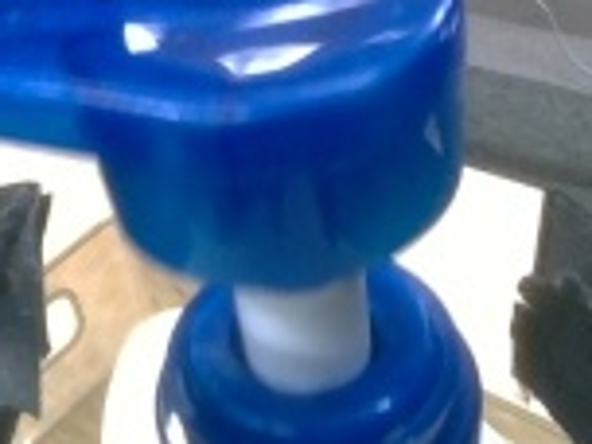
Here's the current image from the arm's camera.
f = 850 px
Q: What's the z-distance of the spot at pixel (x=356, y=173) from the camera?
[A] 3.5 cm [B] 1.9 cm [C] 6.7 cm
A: C
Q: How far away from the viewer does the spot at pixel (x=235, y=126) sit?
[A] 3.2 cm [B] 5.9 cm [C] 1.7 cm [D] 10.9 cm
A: B
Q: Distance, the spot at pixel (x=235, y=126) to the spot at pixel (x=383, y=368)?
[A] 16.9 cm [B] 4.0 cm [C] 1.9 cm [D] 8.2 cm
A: B
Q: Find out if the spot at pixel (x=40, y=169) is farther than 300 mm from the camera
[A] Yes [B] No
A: A
